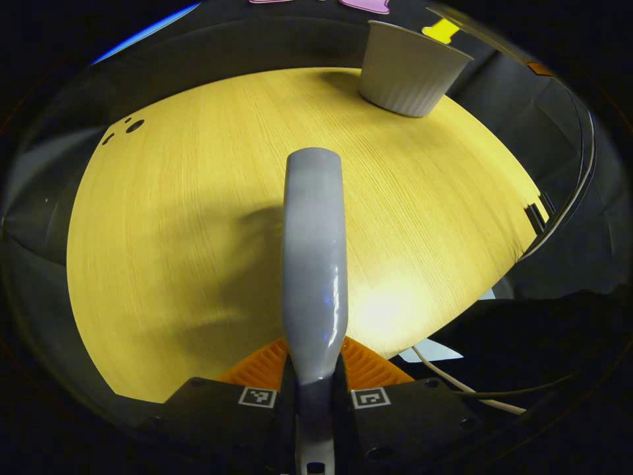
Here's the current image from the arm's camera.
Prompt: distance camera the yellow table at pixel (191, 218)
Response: 0.188 m

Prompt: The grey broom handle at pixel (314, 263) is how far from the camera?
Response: 0.103 m

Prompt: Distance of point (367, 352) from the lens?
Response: 0.105 m

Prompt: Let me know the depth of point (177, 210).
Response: 0.189 m

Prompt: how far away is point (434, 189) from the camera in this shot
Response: 0.225 m

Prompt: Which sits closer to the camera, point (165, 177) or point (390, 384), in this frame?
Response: point (390, 384)

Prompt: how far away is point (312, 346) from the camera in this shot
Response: 0.092 m

